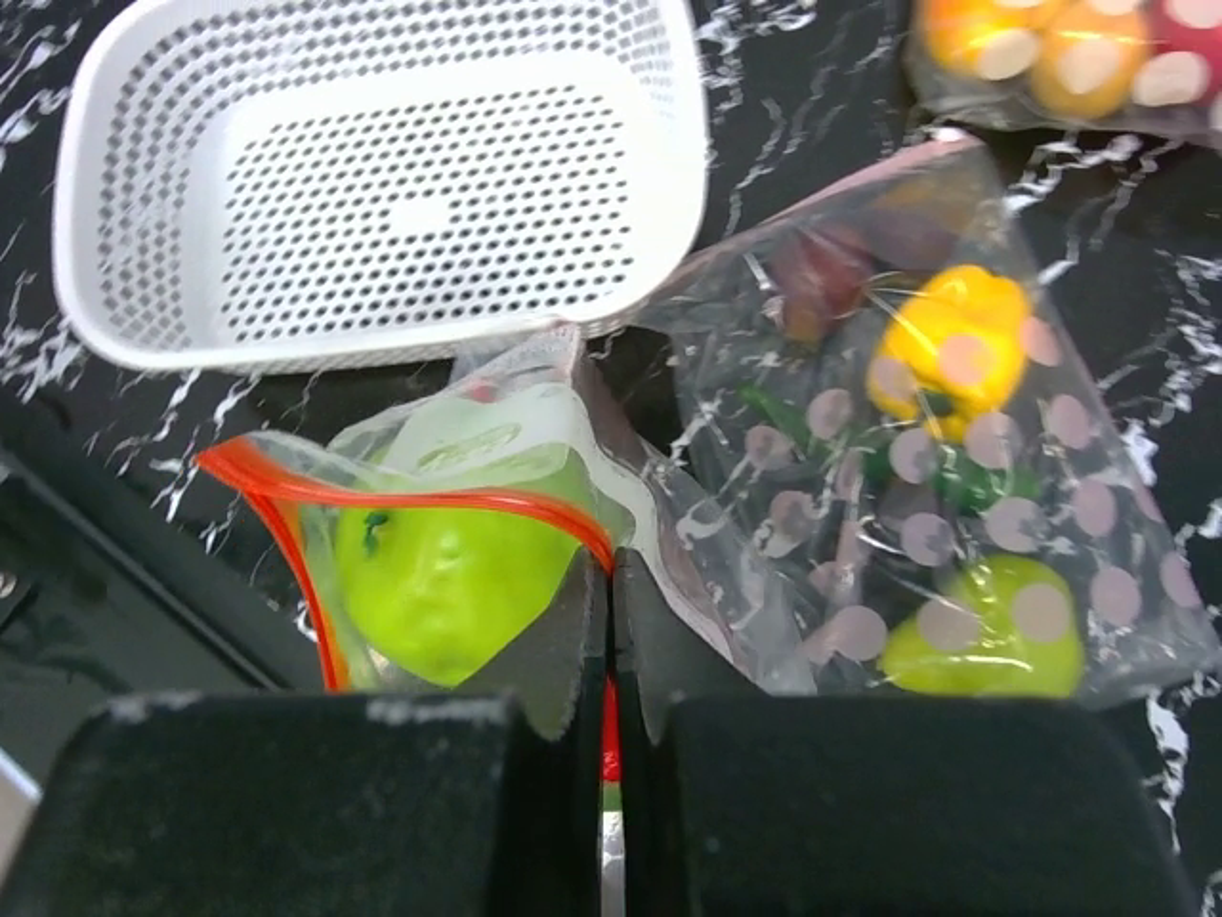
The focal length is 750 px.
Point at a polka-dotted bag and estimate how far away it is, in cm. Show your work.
Pixel: (917, 478)
Edge pixels: (759, 553), (1094, 390)
Apparent size = sqrt((1094 - 759)**2 + (553 - 390)**2) = 373 px
True size ~ 18.5 cm
Depth = focal length * true size / apparent size = 750 * 18.5 / 373 = 37.2 cm
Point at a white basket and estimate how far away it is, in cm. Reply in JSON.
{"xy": [382, 172], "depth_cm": 48.8}
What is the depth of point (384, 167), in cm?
48.9
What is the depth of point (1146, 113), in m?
0.406
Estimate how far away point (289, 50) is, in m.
0.475
